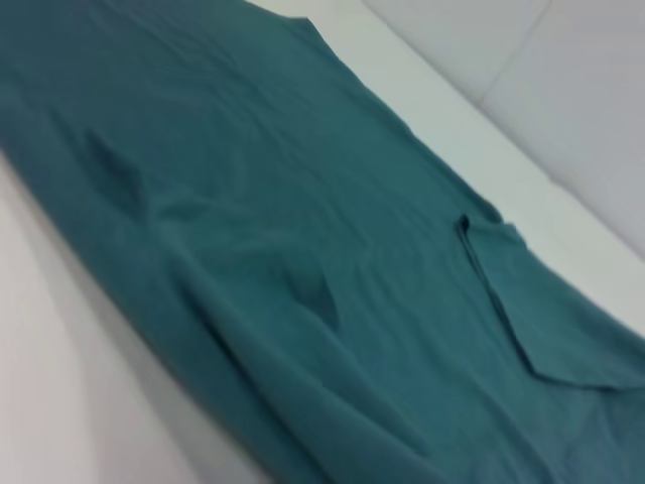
Q: Which one is less deep in the scene, point (329, 305) or point (73, 458)? Tell me briefly.
A: Point (73, 458), by the look of it.
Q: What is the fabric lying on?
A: A plain white surface
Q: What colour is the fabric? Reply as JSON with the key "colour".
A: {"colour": "teal"}
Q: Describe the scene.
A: A large piece of teal fabric is spread diagonally across a white surface. It has wrinkles and raised folds, and part of it is folded over on the right. The image is somewhat blurry.
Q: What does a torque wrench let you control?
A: How tightly a fastener is turned
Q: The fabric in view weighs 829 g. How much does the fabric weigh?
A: 829 g
Q: Tell me the distance from the camera to the point at pixel (303, 253). Give it in inches. Tell me briefly.
A: Looks like 15.1 in.
